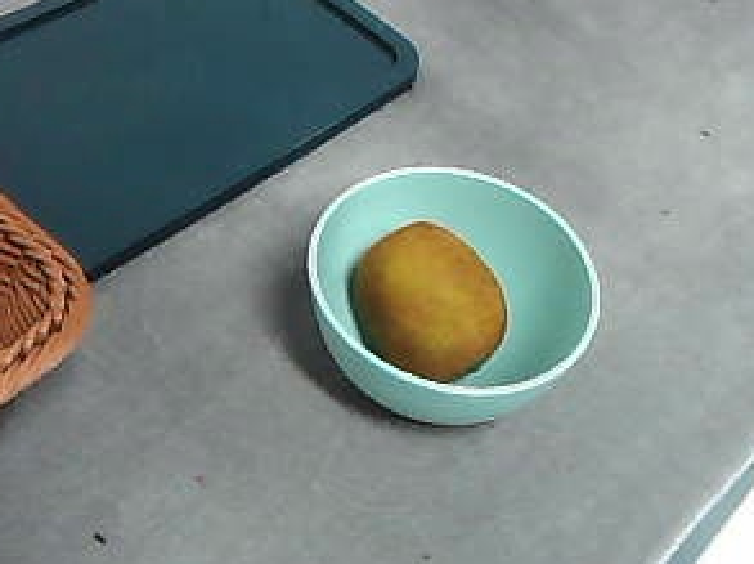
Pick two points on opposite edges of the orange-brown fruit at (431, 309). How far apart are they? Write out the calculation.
Real size ≈ 6.8 cm
Opposite edges: (369, 247), (484, 362)
Size in pixels = √((484 - 369)² + (362 - 247)²) = 163 px
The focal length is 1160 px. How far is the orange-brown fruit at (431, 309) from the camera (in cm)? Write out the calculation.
Depth = focal length · real size / size in pixels = 1160 · 6.8 / 163 = 48.4 cm
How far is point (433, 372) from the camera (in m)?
0.477
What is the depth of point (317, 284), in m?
0.463
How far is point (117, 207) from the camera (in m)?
0.532
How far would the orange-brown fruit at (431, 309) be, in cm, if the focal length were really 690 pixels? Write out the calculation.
Depth = focal length · real size / size in pixels = 690 · 6.8 / 163 = 28.8 cm
